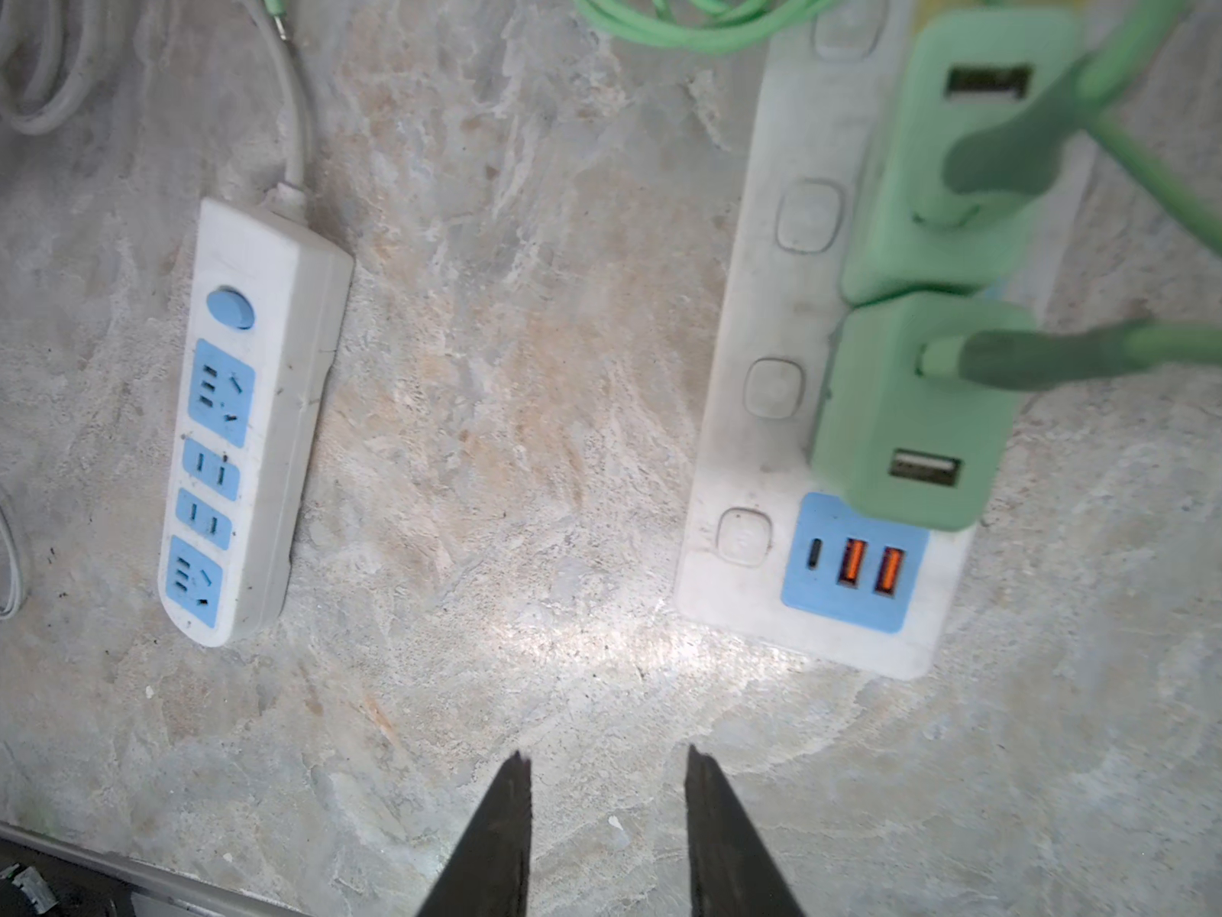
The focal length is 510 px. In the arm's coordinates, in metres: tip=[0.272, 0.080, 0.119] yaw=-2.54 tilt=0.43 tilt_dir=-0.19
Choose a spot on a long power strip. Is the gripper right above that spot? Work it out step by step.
Long power strip: at (835, 65)
Spot straight below the gripper: (689, 611)
Offset right in the picture ≈ 0.035 m
Offset up in the picture ≈ 0.142 m
Picture right, in the arm's axes = (cos(yaw), sin(yaw)) = (cos(-2.54), sin(-2.54)) = (-0.824, -0.566)
Picture up, in the arm's axes = (-sin(yaw), cos(yaw)) = (0.566, -0.824)
Move = offset right * picture right + offset up * picture up = 0.035 * (-0.824, -0.566) + 0.142 * (0.566, -0.824) = (0.052, -0.137) m
Goal = tip + move = (0.272, 0.080) + (0.052, -0.137) = (0.324, -0.057) m
Length of the move = sqrt(0.052^2 + (-0.137)^2) = 0.147 m
Lined up (within 0.02 m)? 0.147 >= 0.02, so no
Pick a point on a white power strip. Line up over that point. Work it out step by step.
White power strip: at (269, 288)
Spot straight below the gripper: (689, 611)
Offset right in the picture ≈ -0.169 m
Offset up in the picture ≈ 0.104 m
Picture right, in the arm's axes = (cos(yaw), sin(yaw)) = (cos(-2.54), sin(-2.54)) = (-0.824, -0.566)
Picture up, in the arm's axes = (-sin(yaw), cos(yaw)) = (0.566, -0.824)
Move = offset right * picture right + offset up * picture up = -0.169 * (-0.824, -0.566) + 0.104 * (0.566, -0.824) = (0.198, 0.010) m
Goal = tip + move = (0.272, 0.080) + (0.198, 0.010) = (0.470, 0.090) m
Length of the move = sqrt(0.198^2 + 0.010^2) = 0.198 m
Lined up before moving (within 0.02 m)? 0.198 >= 0.02, so no
